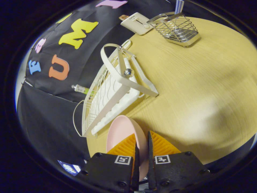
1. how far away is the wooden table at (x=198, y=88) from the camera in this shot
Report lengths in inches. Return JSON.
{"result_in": 3.9}
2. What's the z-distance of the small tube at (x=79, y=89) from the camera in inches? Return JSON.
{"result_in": 24.7}
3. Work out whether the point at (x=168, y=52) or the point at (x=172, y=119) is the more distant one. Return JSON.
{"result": "point at (x=168, y=52)"}
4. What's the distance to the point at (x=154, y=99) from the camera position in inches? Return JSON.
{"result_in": 6.4}
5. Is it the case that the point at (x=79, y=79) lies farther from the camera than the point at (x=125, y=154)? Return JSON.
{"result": true}
